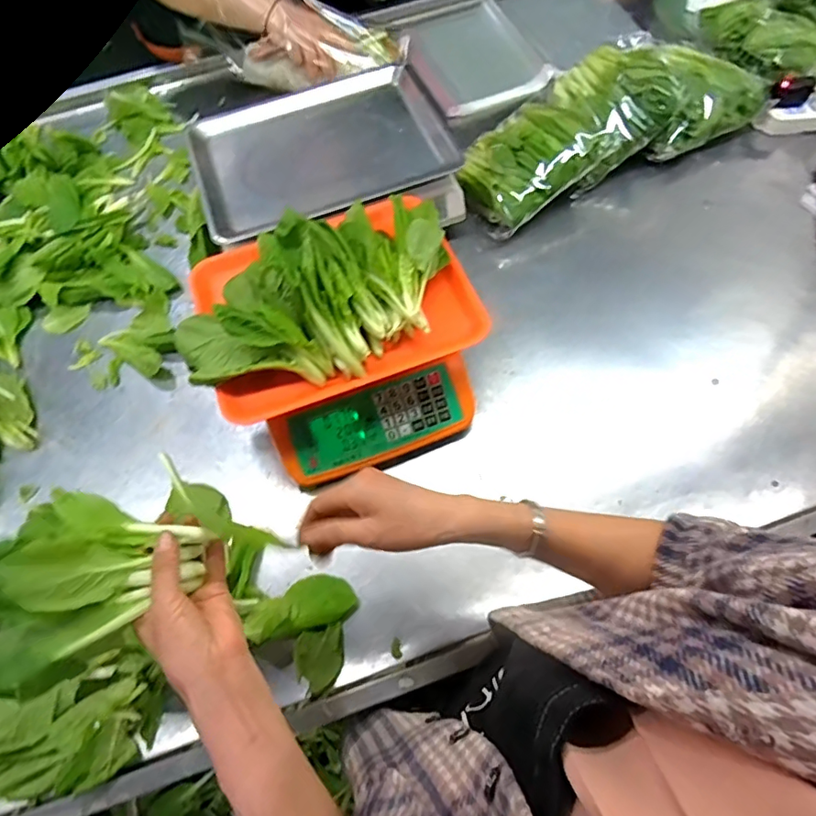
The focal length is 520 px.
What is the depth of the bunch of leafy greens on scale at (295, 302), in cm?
54.2
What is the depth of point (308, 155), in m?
0.719
